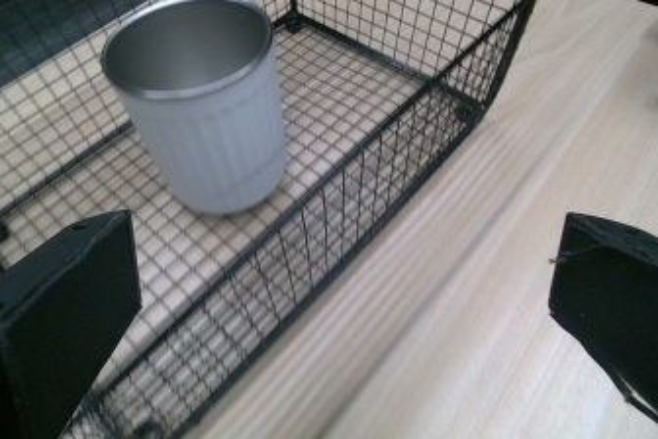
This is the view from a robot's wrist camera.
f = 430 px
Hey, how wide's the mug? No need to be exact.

The breadth of the mug is about 8 cm.

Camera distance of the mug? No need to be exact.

The z-distance from the camera to the mug is 19 cm.

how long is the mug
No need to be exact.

The span of the mug along its longest direction is 12 cm.

